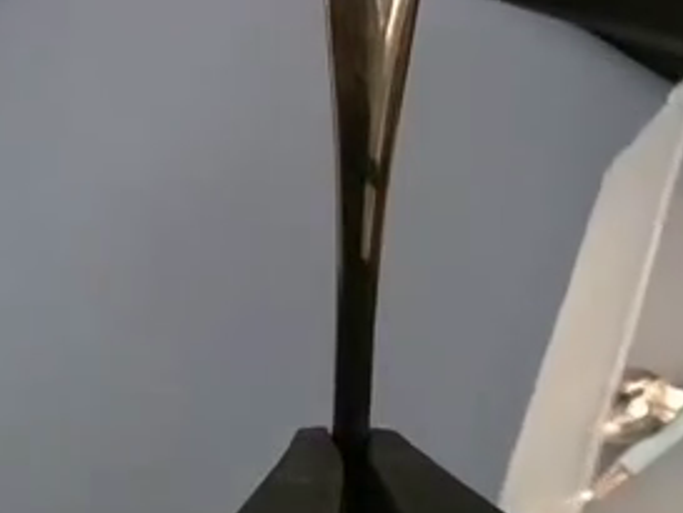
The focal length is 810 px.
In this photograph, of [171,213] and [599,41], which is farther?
[599,41]

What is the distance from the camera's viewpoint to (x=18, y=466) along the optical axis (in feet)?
0.83

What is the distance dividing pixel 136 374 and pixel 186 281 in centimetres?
3.9

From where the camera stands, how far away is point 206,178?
31.3 centimetres

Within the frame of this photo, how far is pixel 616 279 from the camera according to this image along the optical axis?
1.052ft

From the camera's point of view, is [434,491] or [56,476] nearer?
[434,491]

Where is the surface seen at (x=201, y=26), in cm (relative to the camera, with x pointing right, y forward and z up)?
(-5.8, 33.8, 9.4)

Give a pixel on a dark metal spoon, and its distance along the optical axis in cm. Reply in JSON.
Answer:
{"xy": [361, 141], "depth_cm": 9.4}

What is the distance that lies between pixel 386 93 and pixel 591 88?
1.052 feet

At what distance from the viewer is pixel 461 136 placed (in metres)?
0.36

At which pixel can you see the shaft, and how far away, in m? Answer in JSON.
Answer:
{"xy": [351, 439], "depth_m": 0.100}

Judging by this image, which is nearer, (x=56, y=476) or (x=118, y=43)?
(x=56, y=476)

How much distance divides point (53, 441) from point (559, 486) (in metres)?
0.18

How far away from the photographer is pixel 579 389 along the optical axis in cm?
30.7

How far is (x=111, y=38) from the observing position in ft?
1.06

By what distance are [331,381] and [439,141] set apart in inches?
4.64

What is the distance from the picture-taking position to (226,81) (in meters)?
0.33

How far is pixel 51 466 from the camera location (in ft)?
0.84

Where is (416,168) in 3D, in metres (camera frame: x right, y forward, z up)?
(0.030, 0.345, 0.036)
